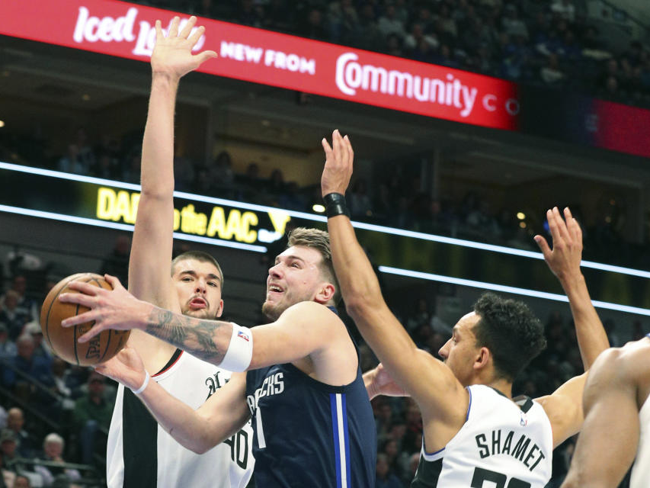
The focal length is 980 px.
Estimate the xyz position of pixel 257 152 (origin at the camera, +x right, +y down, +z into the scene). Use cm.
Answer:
(-147, -200, 2143)

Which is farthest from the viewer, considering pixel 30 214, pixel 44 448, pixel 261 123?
pixel 261 123

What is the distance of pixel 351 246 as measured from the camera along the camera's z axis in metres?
3.12

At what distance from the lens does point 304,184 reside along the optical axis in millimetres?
21761

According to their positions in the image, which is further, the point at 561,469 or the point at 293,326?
the point at 561,469

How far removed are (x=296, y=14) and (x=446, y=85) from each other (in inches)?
105

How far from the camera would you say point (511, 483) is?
3234 millimetres

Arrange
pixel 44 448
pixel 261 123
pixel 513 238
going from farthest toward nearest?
pixel 261 123
pixel 513 238
pixel 44 448

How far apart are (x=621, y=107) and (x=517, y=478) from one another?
45.9ft

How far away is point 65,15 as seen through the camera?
1233cm

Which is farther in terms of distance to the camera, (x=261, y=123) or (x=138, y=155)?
(x=261, y=123)

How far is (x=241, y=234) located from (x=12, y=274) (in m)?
3.29

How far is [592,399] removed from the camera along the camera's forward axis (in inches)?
90.7

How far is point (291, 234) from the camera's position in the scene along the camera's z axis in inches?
148

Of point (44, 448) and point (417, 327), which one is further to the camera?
point (417, 327)

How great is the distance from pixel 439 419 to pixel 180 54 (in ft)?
5.79

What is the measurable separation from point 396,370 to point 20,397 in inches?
351

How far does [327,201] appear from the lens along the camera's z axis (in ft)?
10.7

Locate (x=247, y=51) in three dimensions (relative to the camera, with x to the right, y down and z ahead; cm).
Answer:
(-108, -267, 1357)

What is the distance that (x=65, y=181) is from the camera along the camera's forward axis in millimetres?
13859

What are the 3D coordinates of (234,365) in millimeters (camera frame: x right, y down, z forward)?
(-277, 371, 2979)

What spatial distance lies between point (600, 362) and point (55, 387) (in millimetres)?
9961

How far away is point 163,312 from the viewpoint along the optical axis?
2882 mm
